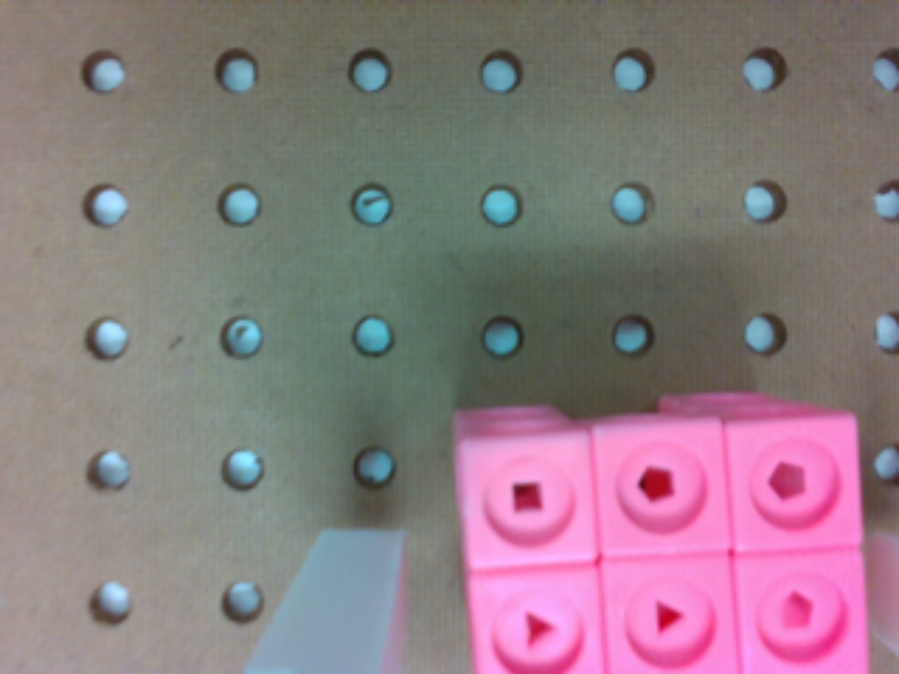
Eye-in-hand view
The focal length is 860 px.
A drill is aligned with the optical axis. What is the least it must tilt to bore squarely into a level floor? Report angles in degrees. 1°
